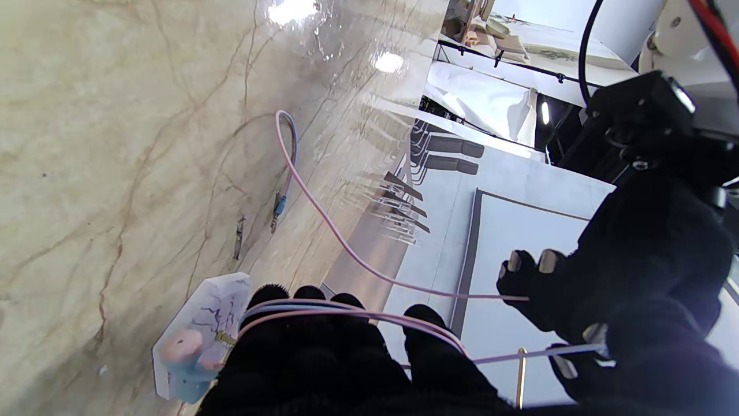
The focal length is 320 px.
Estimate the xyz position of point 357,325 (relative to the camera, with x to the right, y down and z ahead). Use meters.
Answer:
(-0.004, 0.041, 0.111)

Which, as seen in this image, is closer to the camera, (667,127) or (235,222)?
(667,127)

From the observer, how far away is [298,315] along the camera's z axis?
0.113m

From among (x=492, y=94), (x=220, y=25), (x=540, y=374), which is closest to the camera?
(x=220, y=25)

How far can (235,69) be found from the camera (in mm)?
182

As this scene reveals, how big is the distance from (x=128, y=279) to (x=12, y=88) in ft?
0.338

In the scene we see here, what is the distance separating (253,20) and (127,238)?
13.6 cm

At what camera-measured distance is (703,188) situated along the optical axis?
18.5cm

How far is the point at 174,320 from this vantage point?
0.696 ft

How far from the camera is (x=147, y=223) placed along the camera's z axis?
0.533ft

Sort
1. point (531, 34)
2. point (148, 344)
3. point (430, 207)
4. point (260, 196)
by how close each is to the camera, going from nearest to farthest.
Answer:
1. point (148, 344)
2. point (260, 196)
3. point (430, 207)
4. point (531, 34)

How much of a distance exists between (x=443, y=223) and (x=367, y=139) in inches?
19.48

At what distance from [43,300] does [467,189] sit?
111.1 cm

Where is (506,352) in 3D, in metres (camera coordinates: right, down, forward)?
(0.293, 0.310, 0.672)

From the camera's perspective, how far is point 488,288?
2.598 ft

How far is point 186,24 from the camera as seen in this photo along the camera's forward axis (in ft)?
0.468

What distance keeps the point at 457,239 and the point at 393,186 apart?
275 millimetres

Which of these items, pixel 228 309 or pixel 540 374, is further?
pixel 540 374

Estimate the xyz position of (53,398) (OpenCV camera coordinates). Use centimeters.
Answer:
(-15.0, 9.0, 14.6)

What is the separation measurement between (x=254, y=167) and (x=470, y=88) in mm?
4213

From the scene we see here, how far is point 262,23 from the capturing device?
0.624 ft

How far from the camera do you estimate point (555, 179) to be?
1.249 meters

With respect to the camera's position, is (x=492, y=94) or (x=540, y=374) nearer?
(x=540, y=374)
